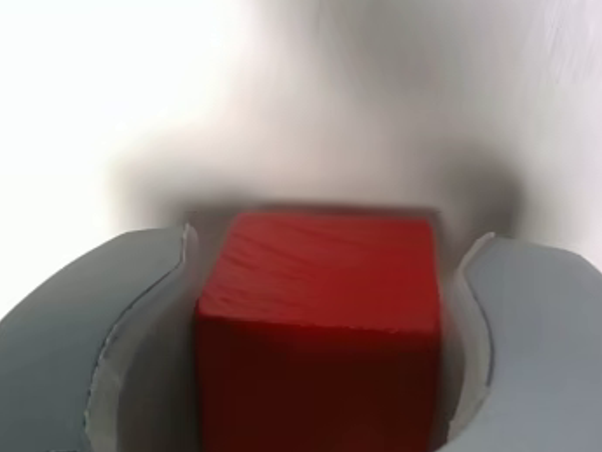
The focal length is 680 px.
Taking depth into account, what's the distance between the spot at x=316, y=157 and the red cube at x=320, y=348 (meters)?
0.055 metres
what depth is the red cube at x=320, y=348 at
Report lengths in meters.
0.112 metres
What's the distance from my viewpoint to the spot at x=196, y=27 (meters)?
0.143 metres
